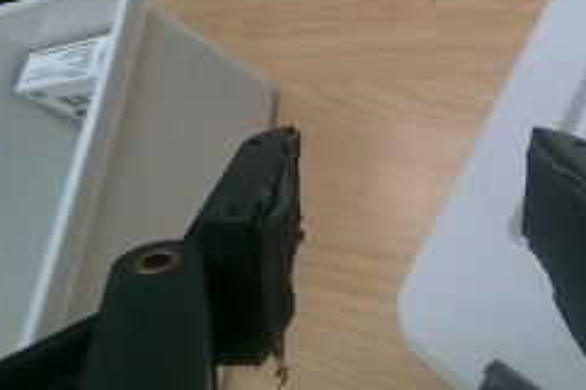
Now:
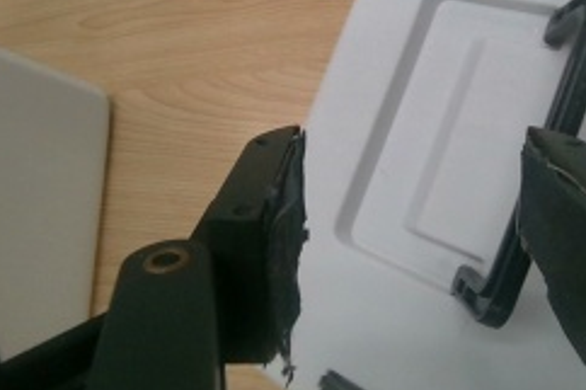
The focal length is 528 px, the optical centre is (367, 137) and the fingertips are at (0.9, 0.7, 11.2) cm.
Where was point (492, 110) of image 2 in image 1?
out of view
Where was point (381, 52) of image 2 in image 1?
[564, 70]
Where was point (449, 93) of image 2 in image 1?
out of view
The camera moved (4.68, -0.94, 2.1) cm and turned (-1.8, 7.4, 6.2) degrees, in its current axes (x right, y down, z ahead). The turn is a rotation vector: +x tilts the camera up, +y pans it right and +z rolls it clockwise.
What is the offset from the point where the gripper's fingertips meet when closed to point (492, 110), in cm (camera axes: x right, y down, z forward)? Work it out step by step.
Same point in image 1: out of view, so can't triangulate
Estimated depth: about 19.4 cm
Right of the camera = (x - centre x) * depth / focal length = (492 - 367) * 19.4 / 528 = 4.6 cm
Down from the camera = (y - centre y) * depth / focal length = (110 - 137) * 19.4 / 528 = -1.0 cm
Offset = (right, down, depth) - fingertips = (4.6, -1.0, 19.4) - (0.9, 0.7, 11.2) = (3.7, -1.7, 8.2) cm
Would closing now pinch that exact spot? no
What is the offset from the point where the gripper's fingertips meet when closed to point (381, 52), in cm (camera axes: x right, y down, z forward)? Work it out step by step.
Same point in image 1: (564, 70)
Lens distortion: small
With the camera's turn undone = (564, 70) rotated by (1.8, -7.4, -6.2) degrees = (482, 39)
Shift in x = 482 - 381 = 101 px
Pixels from centre = 482 - 367 = 115 px
Depth = (focal length * move right - pixels from centre * move ahead) / shift = (528 * 4.68 - 115 * 2.1) / 101 = (2471.04 - 241.5) / 101 = 2229.54 / 101 = 22.1 cm
Right of the camera = (x - centre x) * depth / focal length = (381 - 367) * 22.1 / 528 = 0.6 cm
Down from the camera = (y - centre y) * depth / focal length = (52 - 137) * 22.1 / 528 = -3.6 cm
Offset = (right, down, depth) - fingertips = (0.6, -3.6, 22.1) - (0.9, 0.7, 11.2) = (-0.3, -4.3, 10.9) cm
Would closing now pinch that exact spot? no
